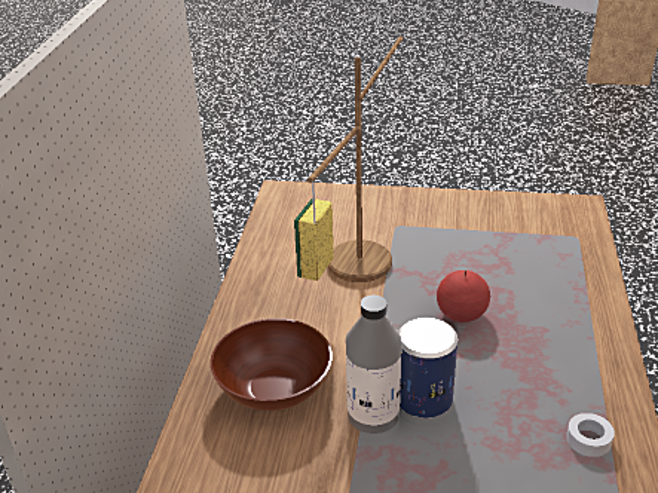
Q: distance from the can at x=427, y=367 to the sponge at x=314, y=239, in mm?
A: 241 mm.
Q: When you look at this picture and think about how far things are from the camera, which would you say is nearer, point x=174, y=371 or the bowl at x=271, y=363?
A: The bowl at x=271, y=363.
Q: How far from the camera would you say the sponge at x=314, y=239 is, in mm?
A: 1104 mm.
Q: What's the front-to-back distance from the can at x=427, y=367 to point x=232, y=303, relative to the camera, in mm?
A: 263 mm.
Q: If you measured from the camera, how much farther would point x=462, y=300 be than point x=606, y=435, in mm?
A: 168 mm.
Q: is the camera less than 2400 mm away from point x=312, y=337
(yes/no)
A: Yes.
